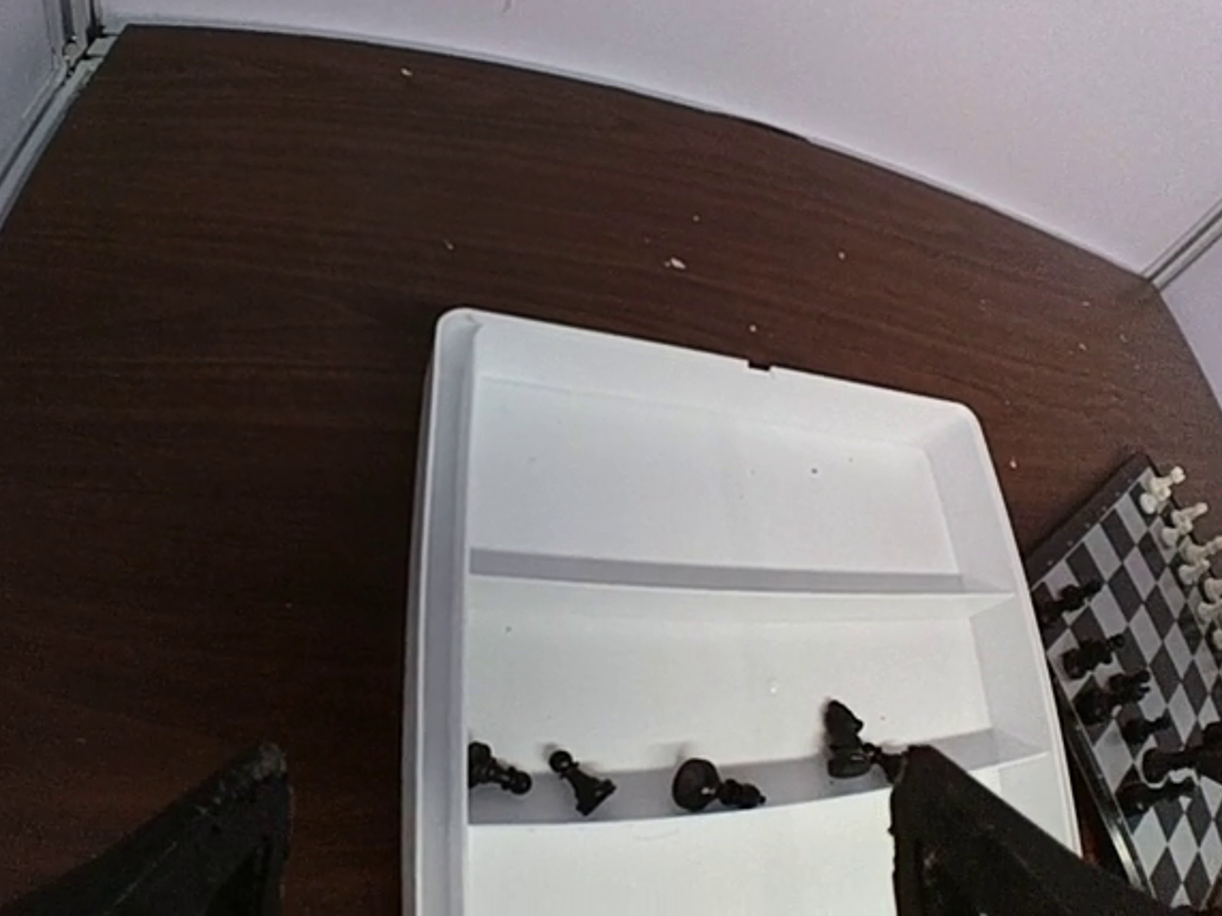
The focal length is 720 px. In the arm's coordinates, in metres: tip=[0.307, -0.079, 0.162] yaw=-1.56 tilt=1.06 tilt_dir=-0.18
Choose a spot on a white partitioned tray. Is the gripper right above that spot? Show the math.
White partitioned tray: at (679, 546)
Going straight down, the gripper lands at: (466, 823)
Gap right in the picture ~ 0.086 m
Gap up in the picture ~ 0.116 m
Picture right, in the arm's axes = (cos(yaw), sin(yaw)) = (cos(-1.56), sin(-1.56)) = (0.011, -1.000)
Picture up, in the arm's axes = (-sin(yaw), cos(yaw)) = (1.000, 0.011)
Move = gap right * picture right + gap up * picture up = 0.086 * (0.011, -1.000) + 0.116 * (1.000, 0.011) = (0.117, -0.085) m
Target = tip + move = (0.307, -0.079) + (0.117, -0.085) = (0.424, -0.164) m
Distance to move = sqrt(0.117**2 + (-0.085)**2) = 0.145 m
Lined up (within 0.02 m)? 0.145 >= 0.02, so no
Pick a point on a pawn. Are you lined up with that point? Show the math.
Pawn: at (593, 788)
Going straight down, the gripper lands at: (466, 823)
Gap right in the picture ~ 0.047 m
Gap up in the picture ~ 0.015 m
Picture right, in the arm's axes = (cos(yaw), sin(yaw)) = (cos(-1.56), sin(-1.56)) = (0.011, -1.000)
Picture up, in the arm's axes = (-sin(yaw), cos(yaw)) = (1.000, 0.011)
Move = gap right * picture right + gap up * picture up = 0.047 * (0.011, -1.000) + 0.015 * (1.000, 0.011) = (0.016, -0.047) m
Target = tip + move = (0.307, -0.079) + (0.016, -0.047) = (0.323, -0.126) m
Distance to move = sqrt(0.016**2 + (-0.047)**2) = 0.050 m
Lined up (within 0.02 m)? 0.050 >= 0.02, so no
